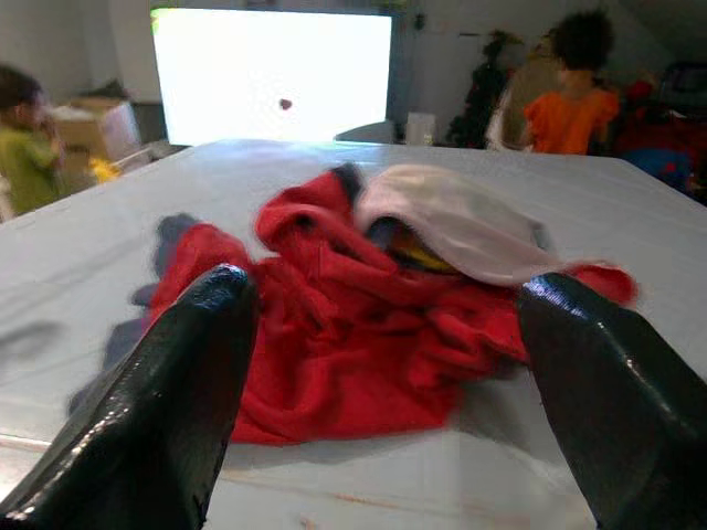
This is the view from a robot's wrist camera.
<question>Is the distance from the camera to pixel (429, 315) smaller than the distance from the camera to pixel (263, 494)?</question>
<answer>No.</answer>
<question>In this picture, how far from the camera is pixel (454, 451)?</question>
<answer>18.5 cm.</answer>
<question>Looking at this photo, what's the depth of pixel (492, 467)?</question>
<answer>18.0 cm.</answer>
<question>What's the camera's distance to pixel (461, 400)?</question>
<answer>20.8 cm.</answer>
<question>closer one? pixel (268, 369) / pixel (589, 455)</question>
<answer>Pixel (589, 455).</answer>
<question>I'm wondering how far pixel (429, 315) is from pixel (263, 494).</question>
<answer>10.6 cm.</answer>
